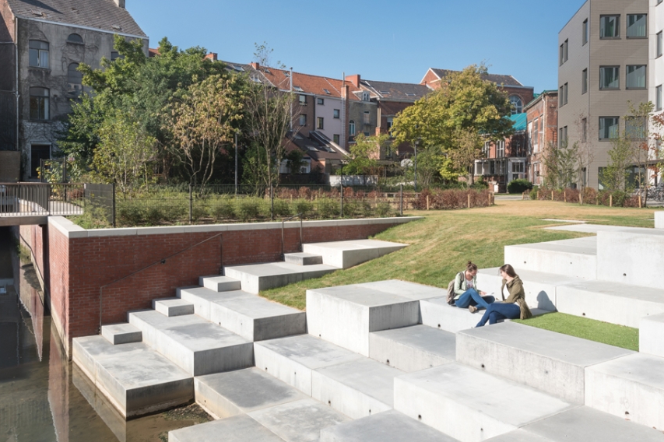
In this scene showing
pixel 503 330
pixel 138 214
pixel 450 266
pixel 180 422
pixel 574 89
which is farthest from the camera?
pixel 574 89

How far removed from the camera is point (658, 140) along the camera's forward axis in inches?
1045

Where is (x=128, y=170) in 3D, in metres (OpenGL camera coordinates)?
(-7.26, 1.82, -22.52)

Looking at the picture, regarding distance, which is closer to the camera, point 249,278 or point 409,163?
point 249,278

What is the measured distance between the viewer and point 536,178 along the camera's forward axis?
55239mm

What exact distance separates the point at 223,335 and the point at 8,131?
128 ft

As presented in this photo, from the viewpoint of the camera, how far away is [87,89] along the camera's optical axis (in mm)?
46157

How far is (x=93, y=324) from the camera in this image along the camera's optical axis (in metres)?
14.3

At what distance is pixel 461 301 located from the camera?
33.0 ft

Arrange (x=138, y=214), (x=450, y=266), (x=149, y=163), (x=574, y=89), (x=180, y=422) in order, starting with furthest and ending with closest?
1. (x=574, y=89)
2. (x=149, y=163)
3. (x=138, y=214)
4. (x=450, y=266)
5. (x=180, y=422)

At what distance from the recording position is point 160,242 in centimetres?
1529

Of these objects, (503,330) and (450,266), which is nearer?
(503,330)

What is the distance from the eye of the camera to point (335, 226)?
60.1 feet

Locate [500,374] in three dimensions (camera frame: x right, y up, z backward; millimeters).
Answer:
(2082, -1894, -7375)

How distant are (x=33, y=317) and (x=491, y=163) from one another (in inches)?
2471

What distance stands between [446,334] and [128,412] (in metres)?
5.45

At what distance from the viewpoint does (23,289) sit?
23512 millimetres

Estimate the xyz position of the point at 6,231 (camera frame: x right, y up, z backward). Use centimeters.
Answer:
(-2297, -78, -4479)

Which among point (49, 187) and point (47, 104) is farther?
point (47, 104)

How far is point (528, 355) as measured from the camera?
701 centimetres

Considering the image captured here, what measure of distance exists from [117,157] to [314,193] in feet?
25.0

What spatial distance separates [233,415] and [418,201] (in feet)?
59.8

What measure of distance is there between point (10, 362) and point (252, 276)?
5.55m
